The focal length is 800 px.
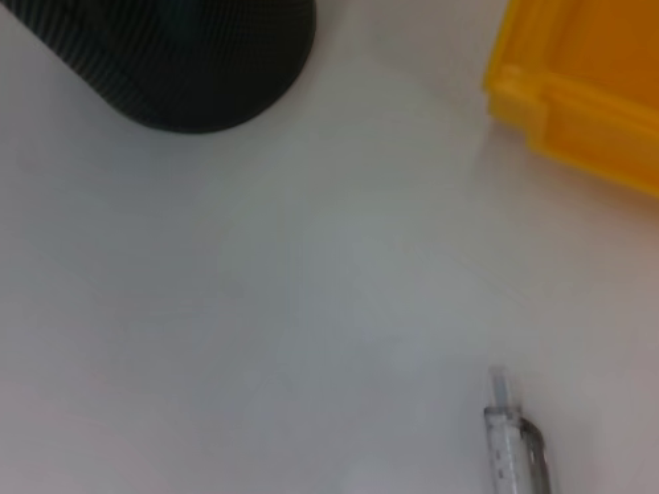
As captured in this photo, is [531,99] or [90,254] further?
[90,254]

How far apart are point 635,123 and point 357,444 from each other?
120 millimetres

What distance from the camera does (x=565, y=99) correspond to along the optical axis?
19.1 cm

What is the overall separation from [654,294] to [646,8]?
0.299 ft

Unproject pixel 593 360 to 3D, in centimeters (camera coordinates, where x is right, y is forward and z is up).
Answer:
(7.8, 23.5, -3.4)

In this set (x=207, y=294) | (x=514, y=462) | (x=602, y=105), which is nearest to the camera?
(x=602, y=105)

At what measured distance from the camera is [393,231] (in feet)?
0.82

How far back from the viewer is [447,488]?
0.767ft

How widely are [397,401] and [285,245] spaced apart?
59 mm

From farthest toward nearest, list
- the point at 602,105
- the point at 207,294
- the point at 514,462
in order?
the point at 207,294, the point at 514,462, the point at 602,105

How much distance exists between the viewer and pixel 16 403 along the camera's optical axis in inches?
9.95

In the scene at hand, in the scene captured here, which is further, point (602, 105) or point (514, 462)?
point (514, 462)

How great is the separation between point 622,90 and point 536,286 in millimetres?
68

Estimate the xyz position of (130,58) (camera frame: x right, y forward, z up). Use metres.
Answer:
(-0.050, 0.205, 0.047)

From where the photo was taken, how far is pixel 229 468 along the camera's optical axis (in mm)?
242

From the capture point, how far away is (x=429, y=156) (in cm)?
25.2

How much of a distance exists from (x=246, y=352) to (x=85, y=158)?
0.08m

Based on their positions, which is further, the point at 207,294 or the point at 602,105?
the point at 207,294

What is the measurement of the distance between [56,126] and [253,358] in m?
0.10

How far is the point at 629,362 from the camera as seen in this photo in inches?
9.22

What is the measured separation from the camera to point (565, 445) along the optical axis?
23.2cm

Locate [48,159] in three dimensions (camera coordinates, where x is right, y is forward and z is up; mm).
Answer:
(-91, 266, 28)

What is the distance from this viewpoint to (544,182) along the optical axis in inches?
9.71
